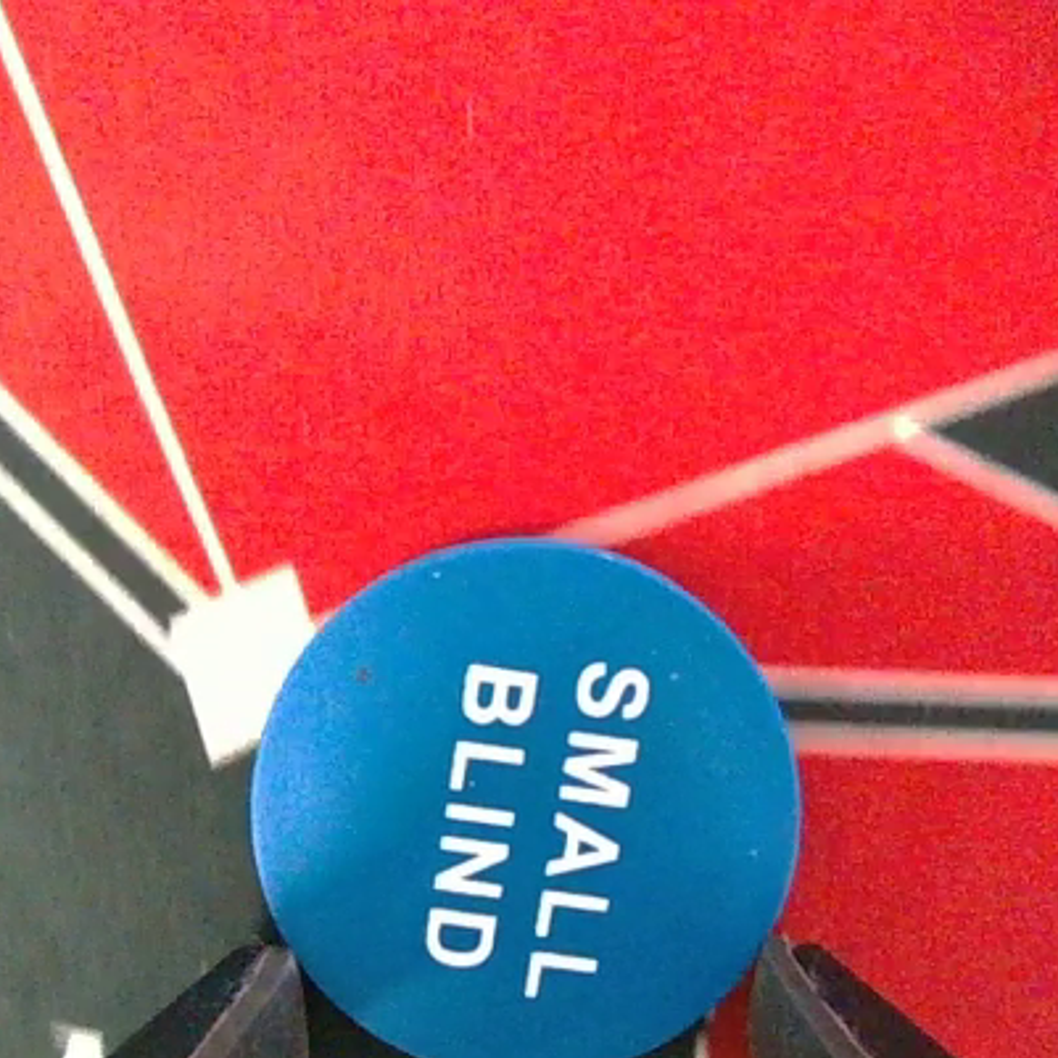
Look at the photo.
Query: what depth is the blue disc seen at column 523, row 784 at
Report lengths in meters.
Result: Around 0.086 m
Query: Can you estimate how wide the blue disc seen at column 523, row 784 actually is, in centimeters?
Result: Around 4.6 cm
